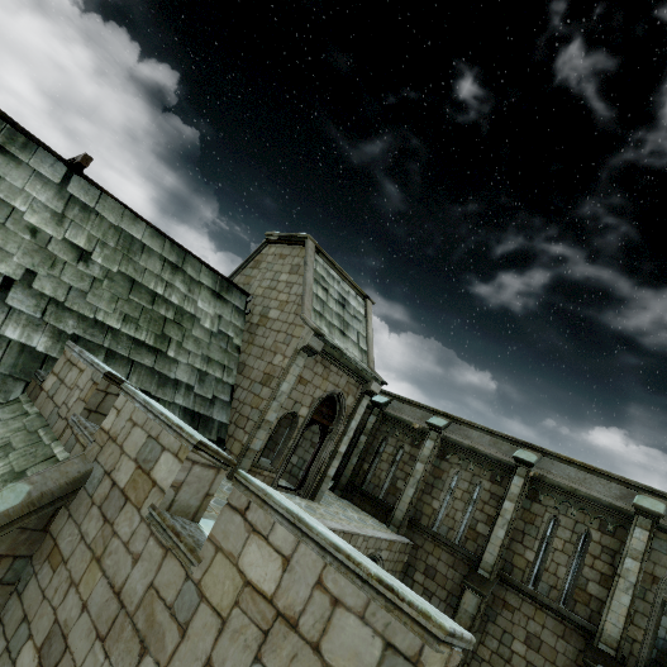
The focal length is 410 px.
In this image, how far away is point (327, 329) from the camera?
45.6 feet

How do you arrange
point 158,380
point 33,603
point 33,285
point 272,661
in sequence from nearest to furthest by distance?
point 272,661
point 33,603
point 33,285
point 158,380

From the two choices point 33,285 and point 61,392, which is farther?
point 33,285

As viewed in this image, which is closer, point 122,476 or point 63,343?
point 122,476

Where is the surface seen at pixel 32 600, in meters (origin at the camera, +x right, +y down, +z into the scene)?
(-3.66, 3.28, 5.11)

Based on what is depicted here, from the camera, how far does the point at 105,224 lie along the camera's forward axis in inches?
446

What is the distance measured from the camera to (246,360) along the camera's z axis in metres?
13.7

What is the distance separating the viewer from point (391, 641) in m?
2.58

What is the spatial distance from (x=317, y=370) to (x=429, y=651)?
1085cm

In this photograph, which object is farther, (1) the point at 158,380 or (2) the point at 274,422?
(2) the point at 274,422

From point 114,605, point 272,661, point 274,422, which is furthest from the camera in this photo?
point 274,422

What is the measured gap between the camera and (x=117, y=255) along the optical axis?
11308 mm

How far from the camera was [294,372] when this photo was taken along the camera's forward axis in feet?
40.5

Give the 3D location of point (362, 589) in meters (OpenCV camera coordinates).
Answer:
(0.21, 1.82, 2.82)

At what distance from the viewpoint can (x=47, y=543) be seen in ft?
18.1

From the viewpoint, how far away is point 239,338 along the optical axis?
46.7ft

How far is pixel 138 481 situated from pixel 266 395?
730 cm

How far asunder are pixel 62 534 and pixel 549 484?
13857 millimetres

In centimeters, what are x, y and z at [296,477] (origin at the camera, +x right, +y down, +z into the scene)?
(-134, 549, 1527)

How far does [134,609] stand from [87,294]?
27.1 feet

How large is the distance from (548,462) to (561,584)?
377 centimetres

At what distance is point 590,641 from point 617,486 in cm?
453

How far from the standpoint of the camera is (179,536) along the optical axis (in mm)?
4144
